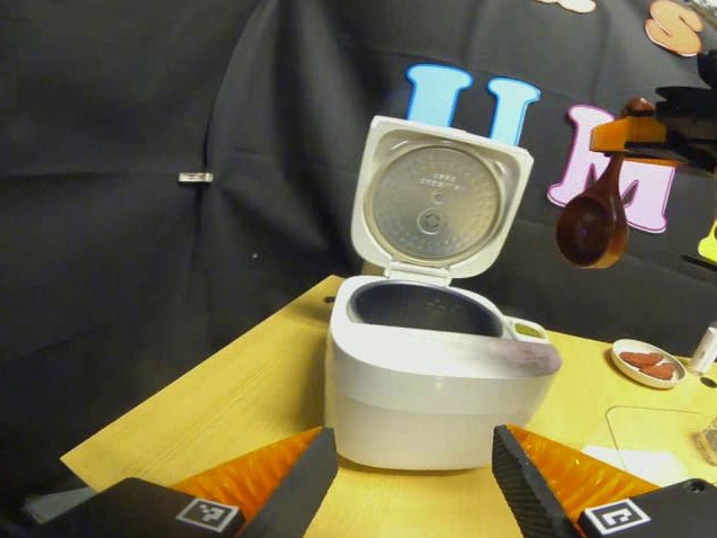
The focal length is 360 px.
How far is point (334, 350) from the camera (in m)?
0.288
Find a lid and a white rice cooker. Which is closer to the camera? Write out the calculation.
Lid: at (440, 175), depth ≈ 49.0 cm
White rice cooker: at (440, 366), depth ≈ 28.5 cm
Comparison: 28.5 < 49.0
Answer: white rice cooker
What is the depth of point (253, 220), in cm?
85.8
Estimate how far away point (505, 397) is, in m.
0.301
